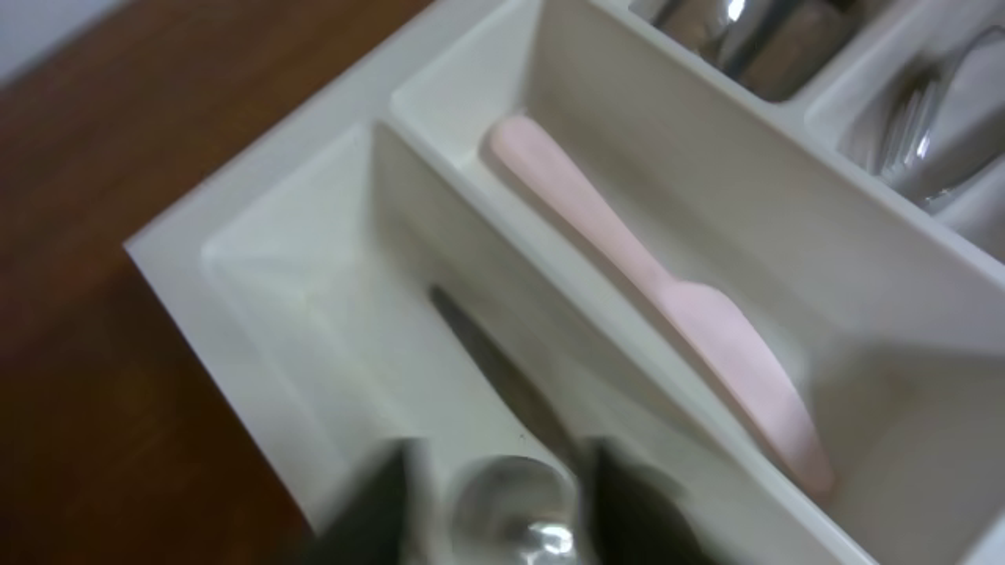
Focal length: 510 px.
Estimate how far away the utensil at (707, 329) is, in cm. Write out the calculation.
Real span ≈ 17.1 cm
Endpoints: (512, 117), (829, 462)
Apparent span = √((829 − 512)² + (462 − 117)²) = 469 px
Distance from the camera = focal length × real span ÷ apparent span = 510 × 17.1 ÷ 469 = 18.6 cm
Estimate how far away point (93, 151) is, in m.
0.253
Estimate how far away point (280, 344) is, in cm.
16.6
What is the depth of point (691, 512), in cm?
16.3
